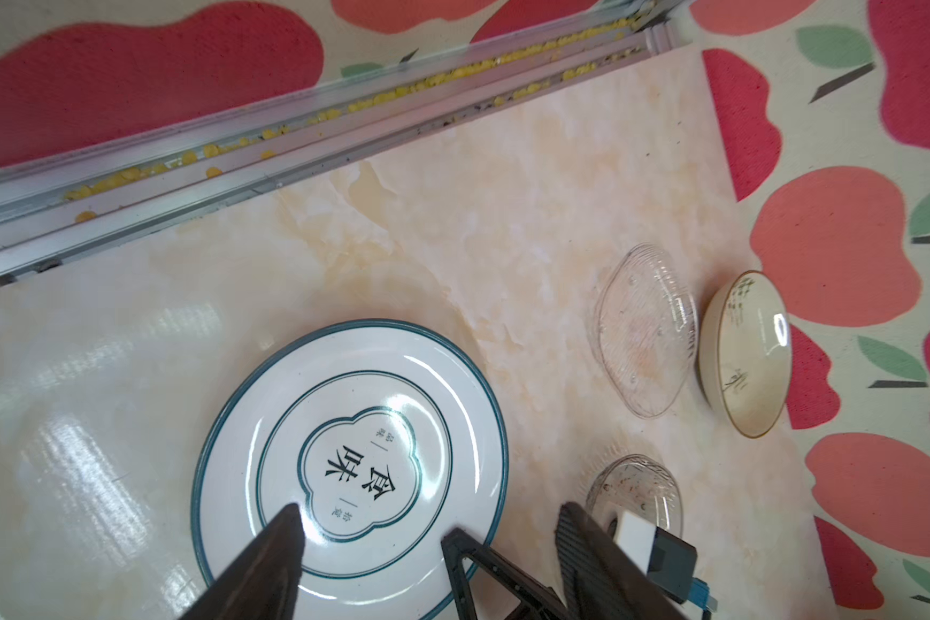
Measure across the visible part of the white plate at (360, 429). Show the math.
Real size ≈ 15.8 cm
Edges: (231, 397), (441, 538)
Apparent size = √((441 − 231)² + (538 − 397)²) = 253 px
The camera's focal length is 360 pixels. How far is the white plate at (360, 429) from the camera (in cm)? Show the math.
Distance from the camera = focal length × real size ÷ apparent size = 360 × 15.8 ÷ 253 = 22.5 cm
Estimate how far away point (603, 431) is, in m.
0.338
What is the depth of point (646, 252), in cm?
37.1
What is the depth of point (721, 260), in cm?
44.4
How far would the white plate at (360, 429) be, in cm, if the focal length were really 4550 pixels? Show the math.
Distance from the camera = focal length × real size ÷ apparent size = 4550 × 15.8 ÷ 253 = 284.2 cm
